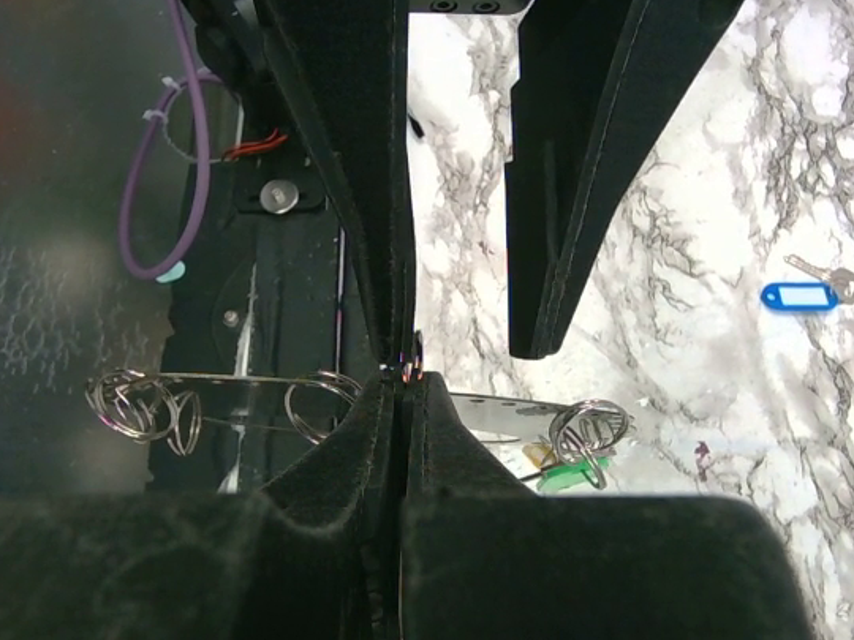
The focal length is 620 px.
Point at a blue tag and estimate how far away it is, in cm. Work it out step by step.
Position in the image: (783, 297)
Edge pixels: (761, 297), (837, 297)
Apparent span = 837 − 761 = 76 px
True span ≈ 5.1 cm
Distance = focal length × true span / apparent span = 620 × 5.1 / 76 = 41.6 cm
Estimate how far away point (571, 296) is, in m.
0.127
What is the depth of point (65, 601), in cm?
3.0
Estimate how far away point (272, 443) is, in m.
0.415
